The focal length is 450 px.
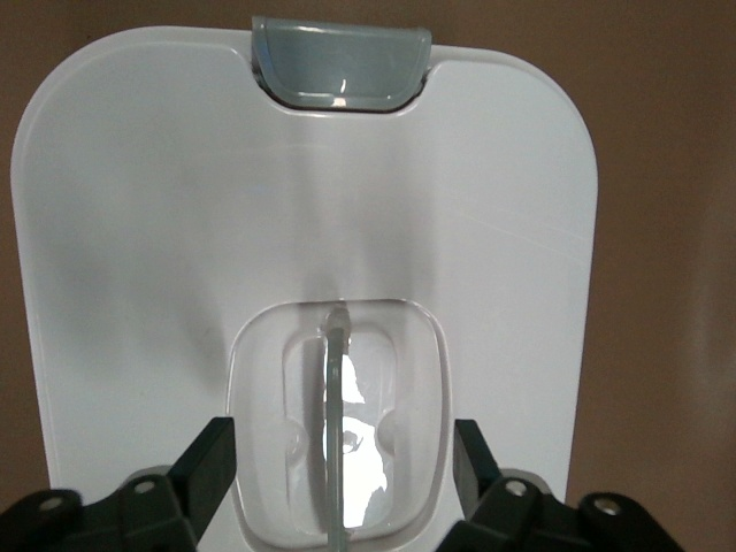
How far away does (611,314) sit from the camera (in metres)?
0.381

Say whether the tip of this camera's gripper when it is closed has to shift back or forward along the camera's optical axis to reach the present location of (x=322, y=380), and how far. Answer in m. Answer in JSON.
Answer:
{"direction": "forward", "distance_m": 0.023}

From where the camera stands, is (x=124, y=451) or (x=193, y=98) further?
(x=124, y=451)

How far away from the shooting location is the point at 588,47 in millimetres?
336

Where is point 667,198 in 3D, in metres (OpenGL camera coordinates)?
(0.248, 0.069, -0.370)

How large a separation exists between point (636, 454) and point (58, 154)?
1.598 feet

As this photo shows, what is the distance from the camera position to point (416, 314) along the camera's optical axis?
0.189 m

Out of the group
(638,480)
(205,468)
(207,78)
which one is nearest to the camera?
(205,468)

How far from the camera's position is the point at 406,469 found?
0.205 m

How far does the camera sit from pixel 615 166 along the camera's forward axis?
35.8cm

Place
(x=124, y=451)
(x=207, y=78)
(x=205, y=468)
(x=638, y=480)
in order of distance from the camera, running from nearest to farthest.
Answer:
1. (x=205, y=468)
2. (x=207, y=78)
3. (x=124, y=451)
4. (x=638, y=480)

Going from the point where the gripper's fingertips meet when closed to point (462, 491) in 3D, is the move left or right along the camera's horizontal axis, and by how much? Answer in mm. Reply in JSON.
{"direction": "right", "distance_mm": 39}

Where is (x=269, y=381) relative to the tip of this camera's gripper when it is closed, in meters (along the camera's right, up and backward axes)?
(-0.032, 0.021, -0.019)

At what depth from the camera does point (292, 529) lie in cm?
20.0

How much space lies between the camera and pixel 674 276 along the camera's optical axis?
1.262 ft

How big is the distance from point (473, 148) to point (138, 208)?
0.422 feet

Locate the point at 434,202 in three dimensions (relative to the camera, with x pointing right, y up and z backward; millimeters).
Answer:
(25, 31, -179)

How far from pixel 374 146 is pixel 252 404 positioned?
11.5 centimetres

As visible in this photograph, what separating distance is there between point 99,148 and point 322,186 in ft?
0.255

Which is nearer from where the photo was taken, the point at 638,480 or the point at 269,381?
the point at 269,381

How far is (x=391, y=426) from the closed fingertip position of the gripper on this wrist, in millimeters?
40

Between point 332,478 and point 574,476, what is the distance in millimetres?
307

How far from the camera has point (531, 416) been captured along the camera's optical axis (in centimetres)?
21.3

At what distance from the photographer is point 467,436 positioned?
0.139 meters

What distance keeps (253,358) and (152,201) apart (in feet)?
0.231

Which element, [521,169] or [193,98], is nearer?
[193,98]

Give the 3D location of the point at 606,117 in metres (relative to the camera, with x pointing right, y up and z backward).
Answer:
(0.185, 0.129, -0.349)
